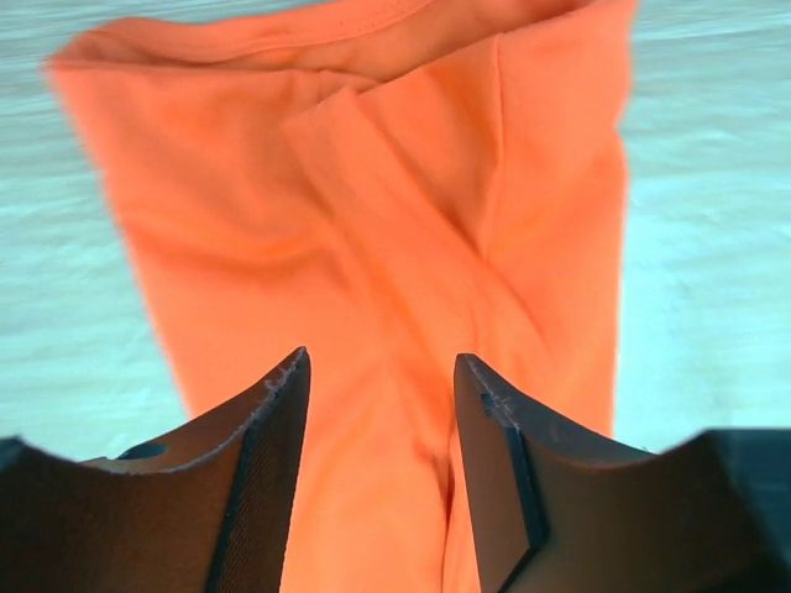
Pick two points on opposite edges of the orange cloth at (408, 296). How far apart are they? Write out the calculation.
Actual size ~ 23.4 cm
Edges: (145, 296), (617, 296)
Size in the image = 617 - 145 = 472 px
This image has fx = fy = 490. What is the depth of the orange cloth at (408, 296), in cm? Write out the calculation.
Depth = focal length * actual size / size in the image = 490 * 23.4 / 472 = 24.3 cm
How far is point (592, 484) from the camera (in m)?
0.051
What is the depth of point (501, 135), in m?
0.214
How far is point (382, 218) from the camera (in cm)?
22.7
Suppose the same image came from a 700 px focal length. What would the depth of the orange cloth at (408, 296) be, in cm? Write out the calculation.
Depth = focal length * actual size / size in the image = 700 * 23.4 / 472 = 34.7 cm
